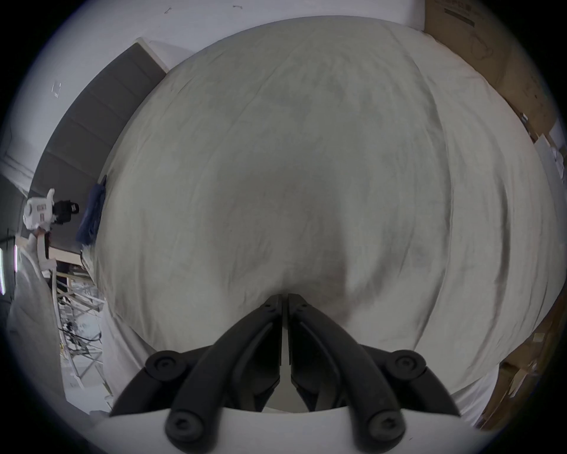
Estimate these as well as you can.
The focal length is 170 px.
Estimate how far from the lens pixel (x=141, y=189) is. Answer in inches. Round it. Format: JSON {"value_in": 8}
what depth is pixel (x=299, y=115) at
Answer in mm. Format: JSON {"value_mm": 145}
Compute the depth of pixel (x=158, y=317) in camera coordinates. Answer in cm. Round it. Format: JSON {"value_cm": 14}
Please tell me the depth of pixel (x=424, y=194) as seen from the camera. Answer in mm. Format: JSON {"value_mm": 97}
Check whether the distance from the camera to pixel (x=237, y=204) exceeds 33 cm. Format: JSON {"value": false}
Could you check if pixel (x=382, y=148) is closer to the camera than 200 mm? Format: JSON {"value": true}
